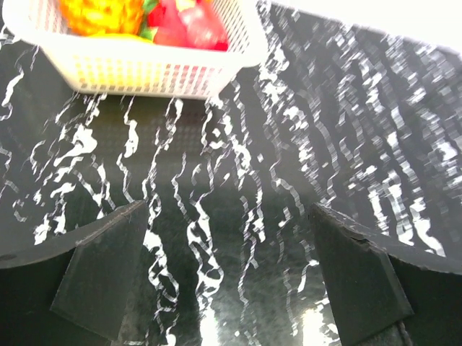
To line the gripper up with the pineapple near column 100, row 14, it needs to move 0.154 m left.
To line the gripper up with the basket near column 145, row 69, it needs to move 0.096 m left.
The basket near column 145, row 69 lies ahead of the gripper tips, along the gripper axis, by 0.208 m.
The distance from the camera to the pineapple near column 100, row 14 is 0.325 m.
